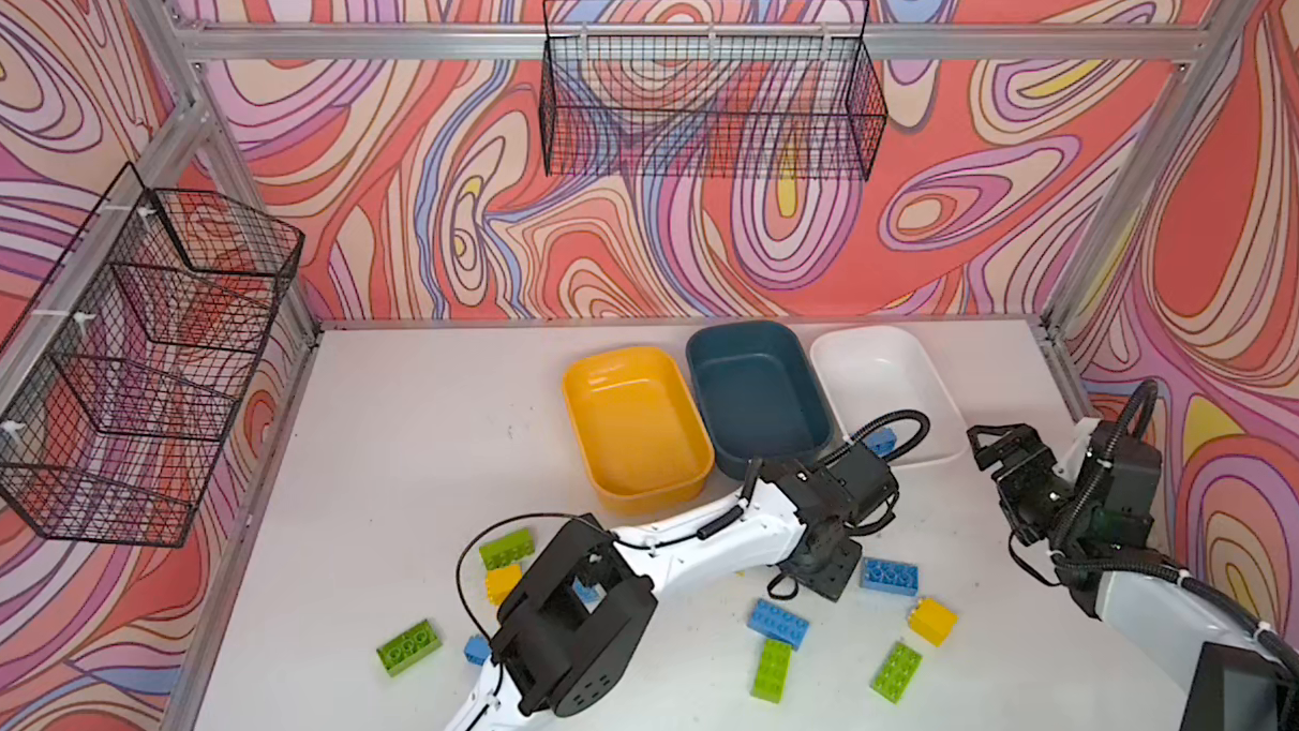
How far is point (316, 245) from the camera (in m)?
1.171
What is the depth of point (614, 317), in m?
1.283
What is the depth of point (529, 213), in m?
1.146
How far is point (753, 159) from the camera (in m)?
1.093
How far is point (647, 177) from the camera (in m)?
1.108
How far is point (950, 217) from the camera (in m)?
1.158
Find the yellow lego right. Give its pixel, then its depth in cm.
(930, 620), 90.9 cm
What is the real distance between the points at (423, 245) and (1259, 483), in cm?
110.6
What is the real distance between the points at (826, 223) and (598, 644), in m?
0.815
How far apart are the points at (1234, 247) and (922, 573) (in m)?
0.518
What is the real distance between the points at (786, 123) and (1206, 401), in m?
0.622
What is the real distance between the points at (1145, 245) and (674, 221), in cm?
65.4
